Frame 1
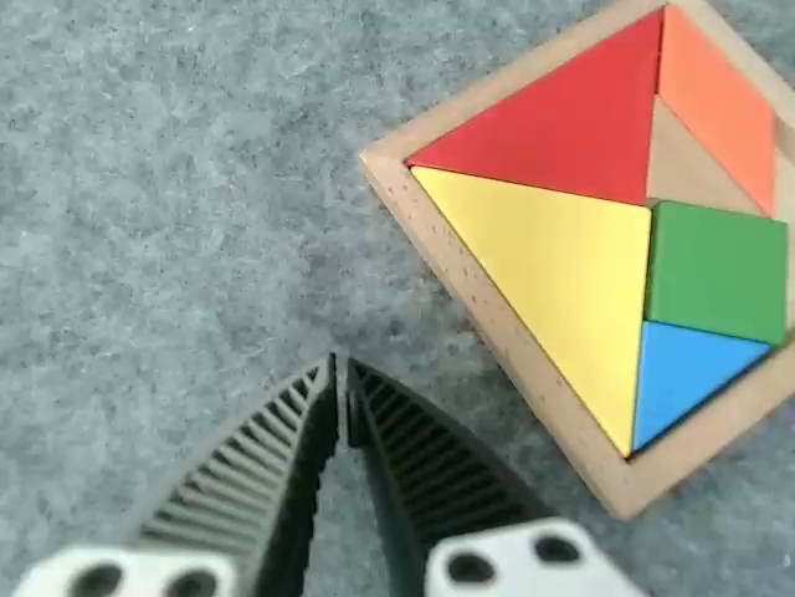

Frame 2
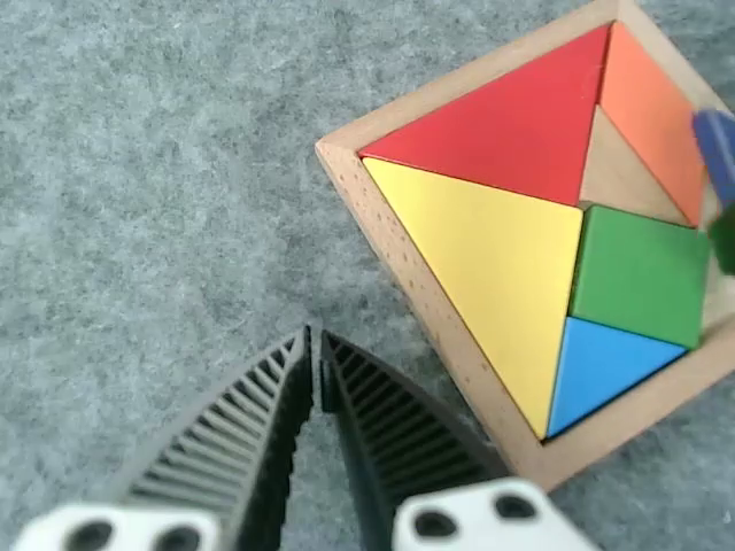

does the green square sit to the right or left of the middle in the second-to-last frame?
right
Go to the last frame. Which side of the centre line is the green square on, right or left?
right
